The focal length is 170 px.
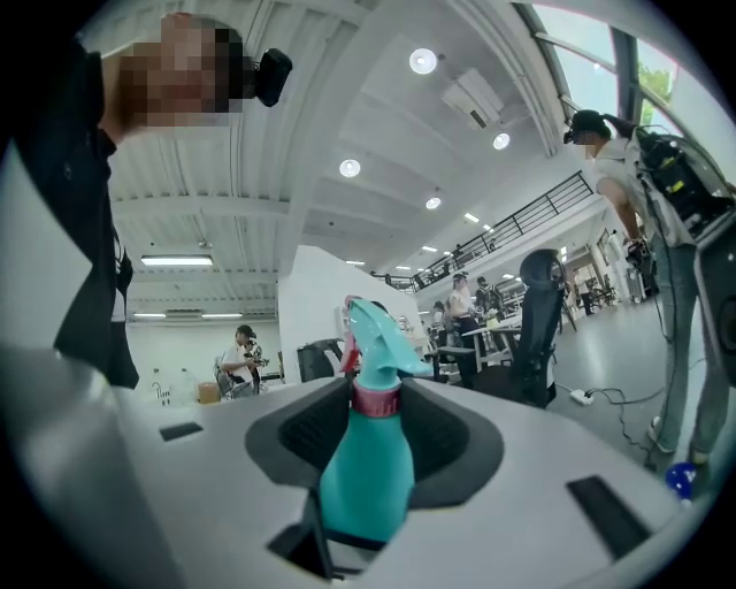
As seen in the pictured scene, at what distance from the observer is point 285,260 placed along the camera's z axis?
8.402 feet

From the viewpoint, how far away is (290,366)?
8.379 feet

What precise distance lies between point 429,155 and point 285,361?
607.9cm

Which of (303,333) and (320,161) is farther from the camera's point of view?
(303,333)

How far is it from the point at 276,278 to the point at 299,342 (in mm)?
1439

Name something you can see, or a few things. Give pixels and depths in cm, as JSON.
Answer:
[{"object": "pink collar", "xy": [376, 399], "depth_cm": 9.5}]

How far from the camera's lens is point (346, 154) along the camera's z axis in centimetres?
374.8

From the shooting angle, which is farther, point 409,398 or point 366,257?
point 366,257

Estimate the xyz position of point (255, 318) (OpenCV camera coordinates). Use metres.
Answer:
(-3.336, 0.727, 4.294)

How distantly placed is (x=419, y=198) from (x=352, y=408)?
6.663 metres

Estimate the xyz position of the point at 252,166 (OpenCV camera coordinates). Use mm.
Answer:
(-1178, -1215, 1247)

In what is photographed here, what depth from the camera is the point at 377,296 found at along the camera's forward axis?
4852 millimetres

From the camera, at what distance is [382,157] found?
3.997 metres

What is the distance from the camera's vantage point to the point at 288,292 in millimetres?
3093

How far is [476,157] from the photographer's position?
408.9cm

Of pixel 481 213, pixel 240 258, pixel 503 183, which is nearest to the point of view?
pixel 240 258

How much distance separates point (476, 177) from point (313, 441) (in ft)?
23.328

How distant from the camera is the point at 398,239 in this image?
23.450 feet
